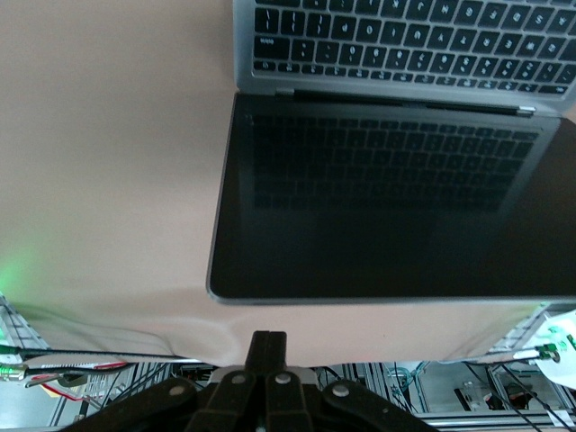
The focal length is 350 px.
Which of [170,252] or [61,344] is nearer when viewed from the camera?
[170,252]

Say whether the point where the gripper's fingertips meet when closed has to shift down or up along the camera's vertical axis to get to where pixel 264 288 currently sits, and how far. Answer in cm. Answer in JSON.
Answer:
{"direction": "up", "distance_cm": 3.0}

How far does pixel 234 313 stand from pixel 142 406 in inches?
17.61

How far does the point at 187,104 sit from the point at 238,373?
246mm

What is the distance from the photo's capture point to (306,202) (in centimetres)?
21.0

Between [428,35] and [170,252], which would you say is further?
[170,252]

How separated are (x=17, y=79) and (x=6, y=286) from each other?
1.034ft

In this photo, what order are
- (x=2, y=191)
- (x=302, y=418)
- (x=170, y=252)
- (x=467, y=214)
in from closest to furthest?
(x=302, y=418), (x=467, y=214), (x=2, y=191), (x=170, y=252)

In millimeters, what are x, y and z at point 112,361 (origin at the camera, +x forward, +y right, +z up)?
(609, -315, -249)

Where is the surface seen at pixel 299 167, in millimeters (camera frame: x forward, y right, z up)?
(231, 6, 34)

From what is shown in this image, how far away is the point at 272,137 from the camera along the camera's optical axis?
0.25 meters

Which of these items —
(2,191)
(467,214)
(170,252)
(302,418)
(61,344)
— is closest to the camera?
(302,418)

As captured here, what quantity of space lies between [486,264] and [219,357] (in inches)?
22.07

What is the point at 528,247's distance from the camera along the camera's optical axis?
0.20m

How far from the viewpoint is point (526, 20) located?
0.26m

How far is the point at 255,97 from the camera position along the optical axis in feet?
0.94

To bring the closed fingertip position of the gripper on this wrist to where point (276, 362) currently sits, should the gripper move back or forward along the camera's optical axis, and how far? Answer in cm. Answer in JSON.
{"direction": "back", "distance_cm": 3.2}

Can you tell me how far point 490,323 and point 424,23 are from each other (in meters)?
0.55

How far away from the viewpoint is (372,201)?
217 millimetres

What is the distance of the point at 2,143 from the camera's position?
1.025ft

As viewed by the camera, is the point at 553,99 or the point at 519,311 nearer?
the point at 553,99

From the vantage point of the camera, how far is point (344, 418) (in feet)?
0.33

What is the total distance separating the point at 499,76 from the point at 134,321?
0.56 metres

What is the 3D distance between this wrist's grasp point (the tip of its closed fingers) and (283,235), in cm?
6.0

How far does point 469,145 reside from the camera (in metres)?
0.27

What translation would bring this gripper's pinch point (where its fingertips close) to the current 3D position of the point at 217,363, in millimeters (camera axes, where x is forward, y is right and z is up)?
(494, -129, -209)

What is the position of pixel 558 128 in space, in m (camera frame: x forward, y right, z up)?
(0.307, 0.238, 0.082)
